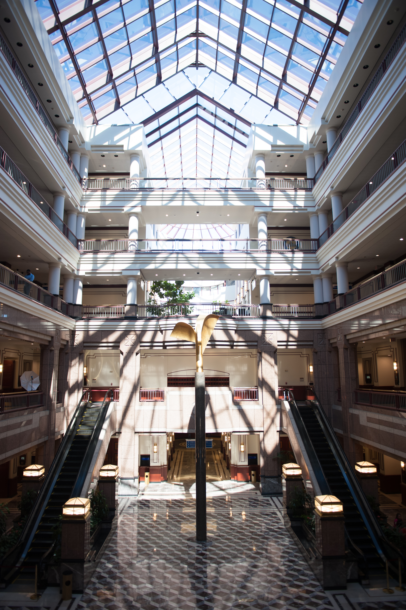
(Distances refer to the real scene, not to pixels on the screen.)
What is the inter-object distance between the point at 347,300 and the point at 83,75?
18897 millimetres

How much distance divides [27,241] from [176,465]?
60.5 ft

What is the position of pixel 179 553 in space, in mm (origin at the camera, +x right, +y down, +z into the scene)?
(-793, 8515, 14109)

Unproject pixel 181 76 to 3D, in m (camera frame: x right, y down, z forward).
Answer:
(-1.46, -15.62, 28.12)

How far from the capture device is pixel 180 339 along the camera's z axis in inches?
774

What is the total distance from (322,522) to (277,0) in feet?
73.5

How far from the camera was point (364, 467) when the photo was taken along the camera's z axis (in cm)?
1656

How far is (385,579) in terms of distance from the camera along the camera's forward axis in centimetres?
1230

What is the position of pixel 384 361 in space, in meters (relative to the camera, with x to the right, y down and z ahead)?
(11.18, 3.49, 25.31)

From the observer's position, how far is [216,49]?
25.8 metres

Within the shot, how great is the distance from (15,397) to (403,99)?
18.7 metres

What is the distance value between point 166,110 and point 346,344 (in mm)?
20712

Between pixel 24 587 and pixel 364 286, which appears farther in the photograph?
pixel 364 286

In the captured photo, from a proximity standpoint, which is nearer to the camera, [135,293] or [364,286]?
[364,286]

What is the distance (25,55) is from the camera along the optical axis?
17922 millimetres

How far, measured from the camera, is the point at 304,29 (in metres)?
20.2

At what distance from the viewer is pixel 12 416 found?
15914 millimetres

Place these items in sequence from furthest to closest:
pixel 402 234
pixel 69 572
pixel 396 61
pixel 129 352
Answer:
1. pixel 129 352
2. pixel 402 234
3. pixel 396 61
4. pixel 69 572

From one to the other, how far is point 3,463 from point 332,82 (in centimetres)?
2547

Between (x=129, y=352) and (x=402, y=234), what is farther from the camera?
(x=129, y=352)

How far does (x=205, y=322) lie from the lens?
1591 cm

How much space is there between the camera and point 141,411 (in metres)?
22.5

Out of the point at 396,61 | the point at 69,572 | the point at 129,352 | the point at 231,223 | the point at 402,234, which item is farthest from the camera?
the point at 231,223
